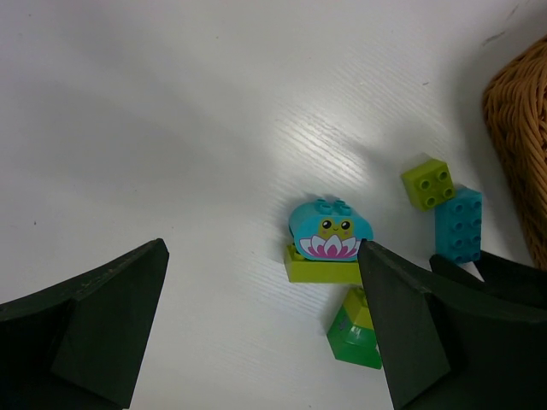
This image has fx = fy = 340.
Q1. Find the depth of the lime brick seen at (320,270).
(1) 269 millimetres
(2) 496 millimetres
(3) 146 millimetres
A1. 1

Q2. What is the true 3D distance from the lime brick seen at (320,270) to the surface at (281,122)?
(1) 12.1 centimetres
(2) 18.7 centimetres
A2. 1

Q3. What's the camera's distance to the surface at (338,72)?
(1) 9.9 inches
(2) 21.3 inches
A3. 1

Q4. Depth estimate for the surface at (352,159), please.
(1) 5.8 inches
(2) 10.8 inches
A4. 2

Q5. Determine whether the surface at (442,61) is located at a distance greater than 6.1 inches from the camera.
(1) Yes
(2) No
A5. 1

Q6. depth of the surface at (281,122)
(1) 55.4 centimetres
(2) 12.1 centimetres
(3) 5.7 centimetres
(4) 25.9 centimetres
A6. 4

